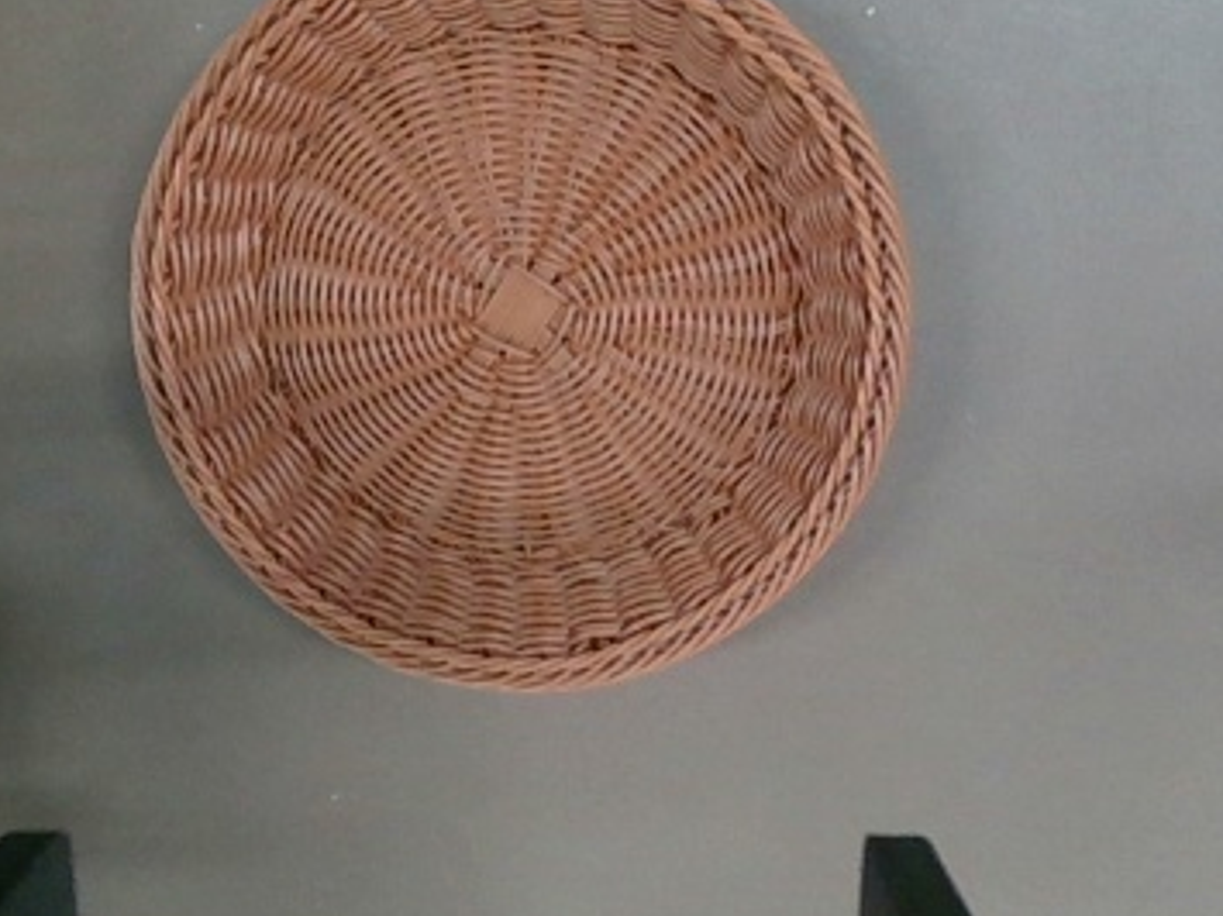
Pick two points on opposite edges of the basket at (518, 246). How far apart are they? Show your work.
Real size ≈ 28.8 cm
Edge pixels: (136, 301), (907, 301)
Size in the image = 907 − 136 = 771 px
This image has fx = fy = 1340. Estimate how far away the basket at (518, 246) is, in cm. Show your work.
Depth = focal length × real size ÷ size in the image = 1340 × 28.8 ÷ 771 = 50.1 cm
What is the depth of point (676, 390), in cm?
54.0
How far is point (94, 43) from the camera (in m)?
0.540
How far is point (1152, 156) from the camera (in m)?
0.520
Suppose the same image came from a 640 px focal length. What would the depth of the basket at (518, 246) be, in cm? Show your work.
Depth = focal length × real size ÷ size in the image = 640 × 28.8 ÷ 771 = 23.9 cm
